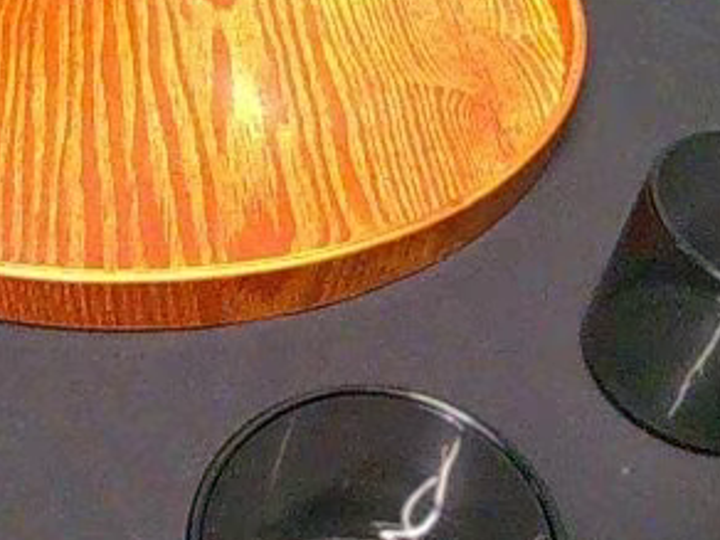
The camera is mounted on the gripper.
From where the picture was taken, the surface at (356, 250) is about 26 centimetres away.
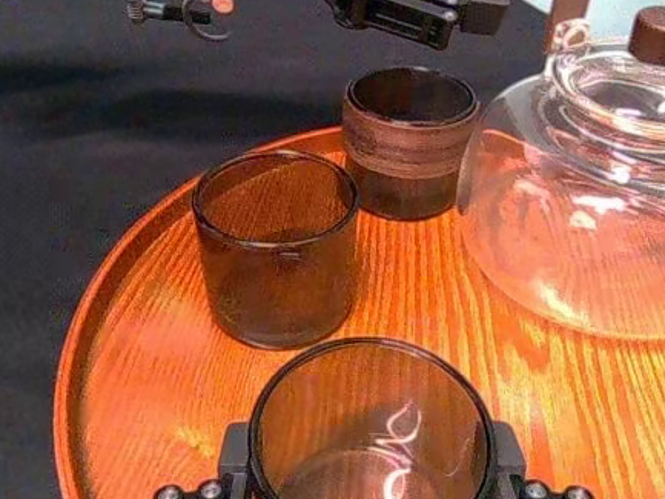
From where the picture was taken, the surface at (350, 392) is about 19 centimetres away.
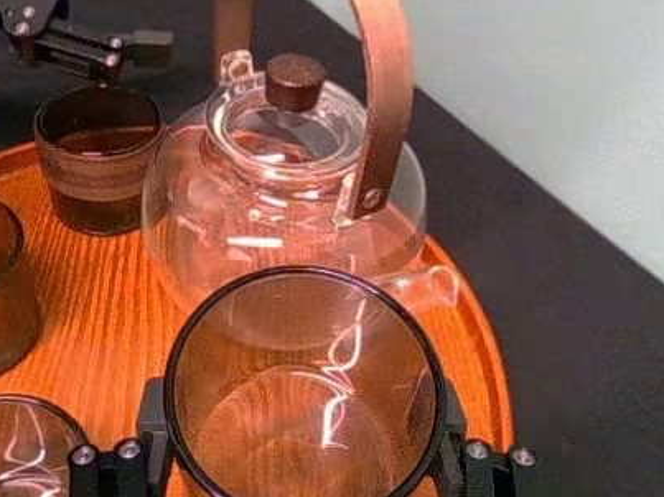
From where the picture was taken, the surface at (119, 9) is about 56 centimetres away.
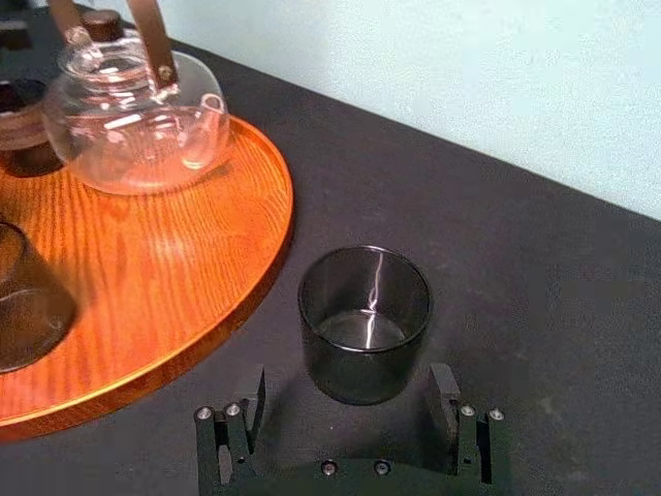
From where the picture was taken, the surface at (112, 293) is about 27 centimetres away.
